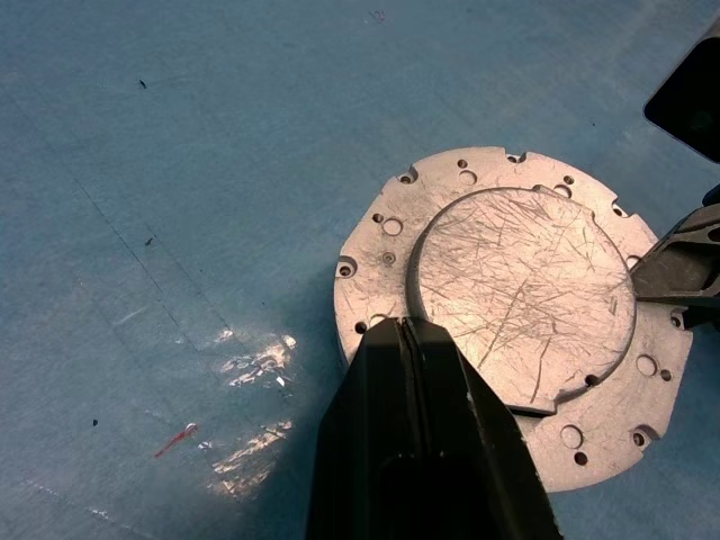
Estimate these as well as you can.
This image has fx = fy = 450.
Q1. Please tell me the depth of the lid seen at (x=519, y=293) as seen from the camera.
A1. approximately 0.109 m

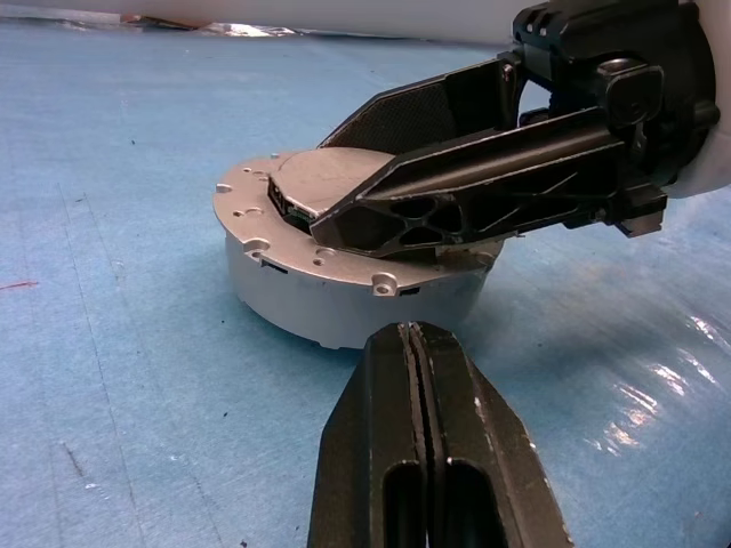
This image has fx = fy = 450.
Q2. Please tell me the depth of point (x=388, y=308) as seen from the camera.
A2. approximately 0.128 m

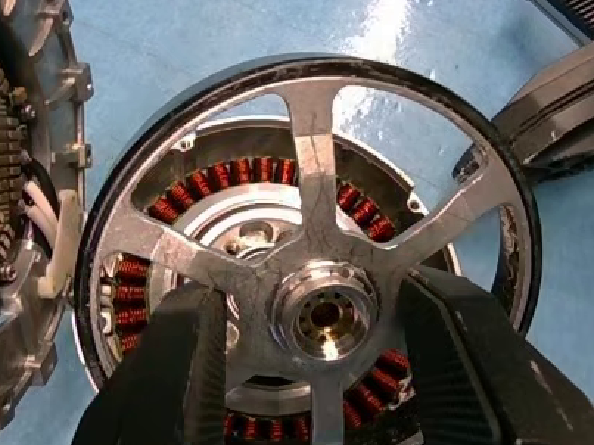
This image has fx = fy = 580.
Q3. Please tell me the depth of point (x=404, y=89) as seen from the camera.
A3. approximately 0.096 m

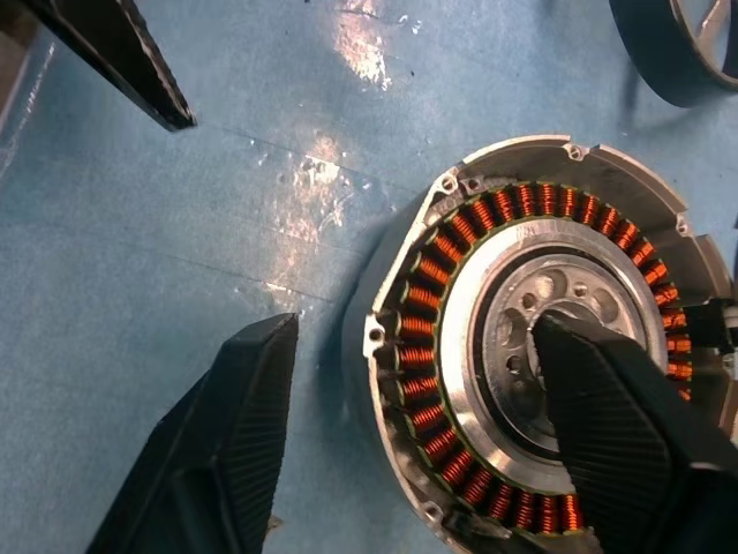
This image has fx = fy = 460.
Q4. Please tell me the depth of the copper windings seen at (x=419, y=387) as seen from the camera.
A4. approximately 0.102 m

